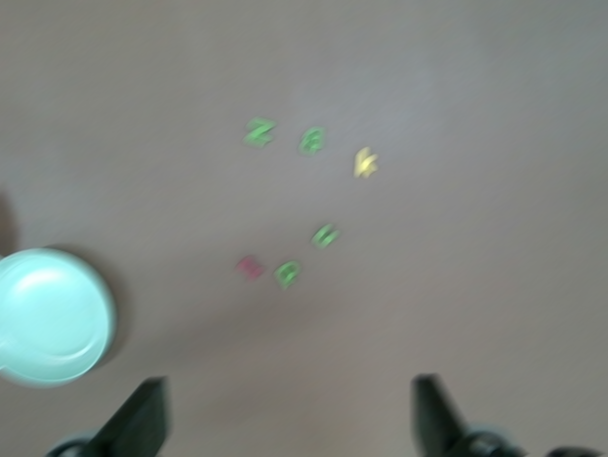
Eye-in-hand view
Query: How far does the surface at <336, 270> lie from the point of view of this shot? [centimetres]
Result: 62.7 cm
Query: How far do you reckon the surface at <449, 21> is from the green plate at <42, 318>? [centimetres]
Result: 73.3 cm
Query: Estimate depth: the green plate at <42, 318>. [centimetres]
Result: 63.4 cm
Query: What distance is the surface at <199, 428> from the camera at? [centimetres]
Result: 66.0 cm
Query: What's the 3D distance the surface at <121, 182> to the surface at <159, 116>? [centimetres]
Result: 11.0 cm
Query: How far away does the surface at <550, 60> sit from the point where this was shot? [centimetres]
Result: 58.6 cm
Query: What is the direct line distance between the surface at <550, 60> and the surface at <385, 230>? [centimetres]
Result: 33.9 cm
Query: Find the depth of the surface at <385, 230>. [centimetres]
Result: 61.9 cm
